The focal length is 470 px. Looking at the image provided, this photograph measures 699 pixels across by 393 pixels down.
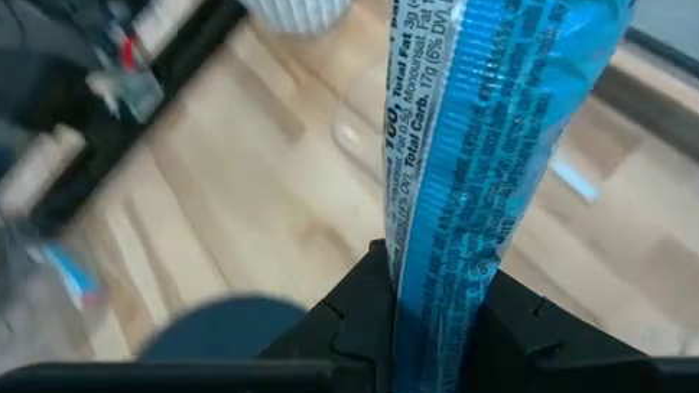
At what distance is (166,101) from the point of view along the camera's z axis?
0.611 meters

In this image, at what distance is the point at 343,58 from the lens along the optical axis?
49.2cm

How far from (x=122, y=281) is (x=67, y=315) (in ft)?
0.279

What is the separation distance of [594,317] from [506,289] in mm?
283

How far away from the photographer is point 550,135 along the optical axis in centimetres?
6.1

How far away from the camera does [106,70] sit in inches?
23.85

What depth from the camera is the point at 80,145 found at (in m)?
0.665

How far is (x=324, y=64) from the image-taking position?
0.504 metres

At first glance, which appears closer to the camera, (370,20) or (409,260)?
(409,260)

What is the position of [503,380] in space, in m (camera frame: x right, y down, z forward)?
(0.023, 0.027, 0.069)

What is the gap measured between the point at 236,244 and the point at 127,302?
0.162 m

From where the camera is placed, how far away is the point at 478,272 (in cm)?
7.1

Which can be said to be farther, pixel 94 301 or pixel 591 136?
pixel 94 301

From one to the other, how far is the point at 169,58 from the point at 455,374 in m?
0.627

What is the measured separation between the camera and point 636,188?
318 millimetres

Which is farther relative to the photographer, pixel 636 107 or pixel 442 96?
pixel 636 107

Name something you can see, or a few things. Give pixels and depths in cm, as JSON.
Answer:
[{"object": "blue bar", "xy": [422, 291], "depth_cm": 7.4}]

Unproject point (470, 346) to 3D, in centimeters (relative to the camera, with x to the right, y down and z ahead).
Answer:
(2.1, 2.6, 8.2)
